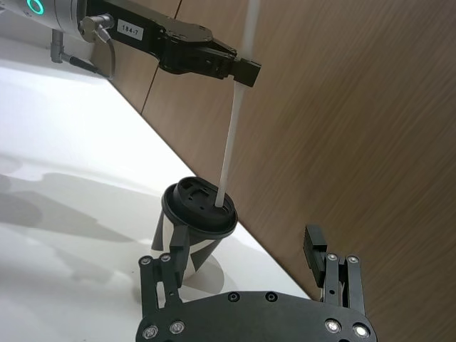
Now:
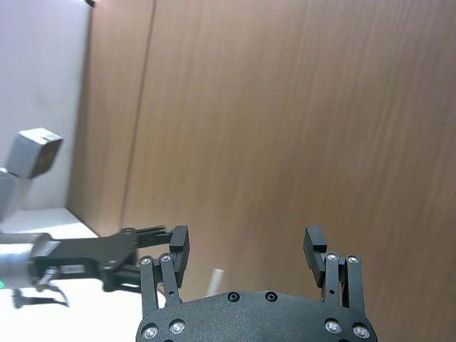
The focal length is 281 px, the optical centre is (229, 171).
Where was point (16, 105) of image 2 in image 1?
out of view
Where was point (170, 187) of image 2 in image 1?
hidden
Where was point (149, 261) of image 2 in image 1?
on the gripper
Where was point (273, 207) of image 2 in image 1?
[337, 91]
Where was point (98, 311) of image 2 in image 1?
[123, 157]
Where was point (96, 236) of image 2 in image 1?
[121, 95]
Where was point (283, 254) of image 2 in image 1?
[331, 142]
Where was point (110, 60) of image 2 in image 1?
out of view
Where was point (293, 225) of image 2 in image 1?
[353, 113]
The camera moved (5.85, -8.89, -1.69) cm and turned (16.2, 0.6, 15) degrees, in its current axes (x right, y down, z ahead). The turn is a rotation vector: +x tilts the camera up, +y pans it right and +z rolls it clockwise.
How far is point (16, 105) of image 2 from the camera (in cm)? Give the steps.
In image 1: out of view, so can't triangulate
Estimated depth ~ 77.1 cm
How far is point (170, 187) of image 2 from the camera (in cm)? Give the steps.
In image 1: hidden, so can't triangulate
Estimated depth ~ 59.0 cm
